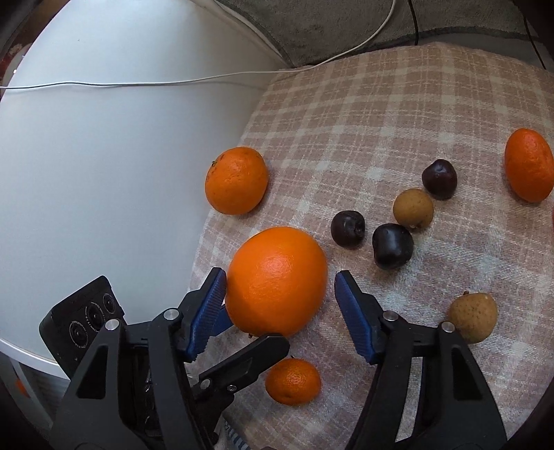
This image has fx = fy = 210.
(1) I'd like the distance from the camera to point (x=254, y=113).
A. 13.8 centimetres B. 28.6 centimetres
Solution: B. 28.6 centimetres
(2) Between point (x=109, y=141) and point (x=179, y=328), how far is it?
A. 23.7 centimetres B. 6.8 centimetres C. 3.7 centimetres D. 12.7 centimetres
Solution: A. 23.7 centimetres
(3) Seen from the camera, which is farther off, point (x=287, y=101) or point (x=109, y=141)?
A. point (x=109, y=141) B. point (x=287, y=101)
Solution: B. point (x=287, y=101)
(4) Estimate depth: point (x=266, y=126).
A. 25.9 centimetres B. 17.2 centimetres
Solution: A. 25.9 centimetres
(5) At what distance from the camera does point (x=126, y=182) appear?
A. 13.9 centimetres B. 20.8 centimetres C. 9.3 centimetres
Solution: B. 20.8 centimetres
